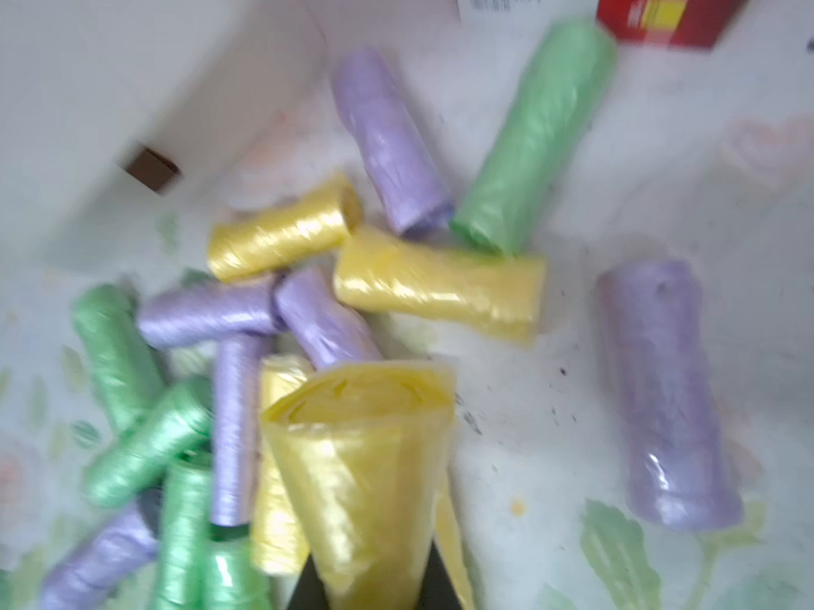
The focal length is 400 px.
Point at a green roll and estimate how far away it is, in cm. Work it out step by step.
Position in the image: (565, 81)
Edges: (505, 119), (571, 153)
Size in pixels = sqrt((571 - 505)^2 + (153 - 119)^2) = 74 px
Actual size: about 3.6 cm
Depth = focal length * actual size / size in pixels = 400 * 3.6 / 74 = 19.5 cm
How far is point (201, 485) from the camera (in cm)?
24.0
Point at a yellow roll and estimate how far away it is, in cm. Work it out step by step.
Position in the image: (285, 234)
Edges: (208, 265), (358, 200)
Size in pixels = sqrt((358 - 208)^2 + (265 - 200)^2) = 163 px
Actual size: about 10.2 cm
Depth = focal length * actual size / size in pixels = 400 * 10.2 / 163 = 25.0 cm
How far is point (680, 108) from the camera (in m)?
0.20
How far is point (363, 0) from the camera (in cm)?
26.6
